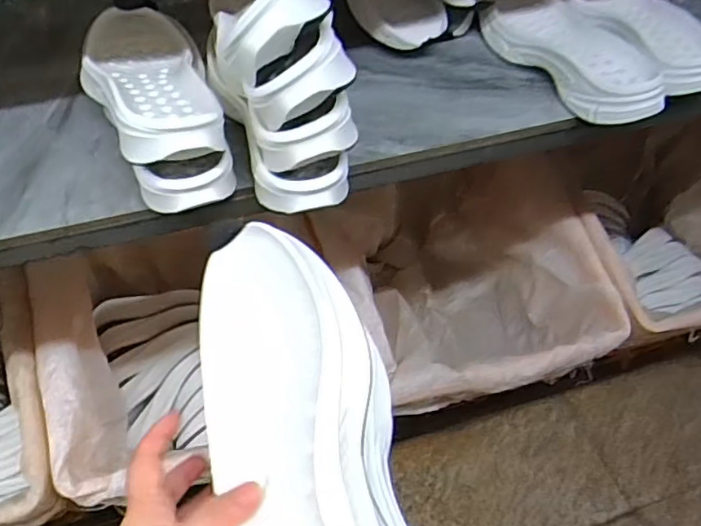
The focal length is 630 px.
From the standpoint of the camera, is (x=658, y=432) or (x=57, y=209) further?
(x=658, y=432)

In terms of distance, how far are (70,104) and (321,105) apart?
1.108 feet

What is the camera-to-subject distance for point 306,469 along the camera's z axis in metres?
0.333

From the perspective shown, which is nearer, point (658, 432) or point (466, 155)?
point (466, 155)

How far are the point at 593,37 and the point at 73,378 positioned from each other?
2.789 feet

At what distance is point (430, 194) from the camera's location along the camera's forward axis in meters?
1.442

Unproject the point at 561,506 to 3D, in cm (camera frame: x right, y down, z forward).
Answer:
(46.1, 53.4, 139.7)

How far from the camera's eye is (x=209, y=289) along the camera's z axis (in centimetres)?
40.0

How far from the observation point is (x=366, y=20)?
744mm

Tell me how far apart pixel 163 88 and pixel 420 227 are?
943 millimetres

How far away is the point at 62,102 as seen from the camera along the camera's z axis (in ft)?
2.245

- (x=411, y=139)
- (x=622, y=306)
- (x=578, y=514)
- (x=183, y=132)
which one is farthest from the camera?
(x=578, y=514)

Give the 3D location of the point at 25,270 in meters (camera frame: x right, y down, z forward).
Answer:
(-0.514, 0.012, 0.965)

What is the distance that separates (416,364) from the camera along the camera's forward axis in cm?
99.4

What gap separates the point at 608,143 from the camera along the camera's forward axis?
58.10 inches

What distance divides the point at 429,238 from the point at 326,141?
3.139 feet

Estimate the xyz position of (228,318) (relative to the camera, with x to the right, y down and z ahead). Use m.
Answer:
(-0.076, 0.035, 0.387)

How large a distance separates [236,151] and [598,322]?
756 mm

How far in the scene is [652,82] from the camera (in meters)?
0.685

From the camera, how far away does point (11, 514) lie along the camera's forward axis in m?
0.852

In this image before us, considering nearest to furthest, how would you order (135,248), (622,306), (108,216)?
(108,216)
(622,306)
(135,248)

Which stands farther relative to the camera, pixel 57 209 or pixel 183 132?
pixel 57 209

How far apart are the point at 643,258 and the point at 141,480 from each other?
1366 millimetres
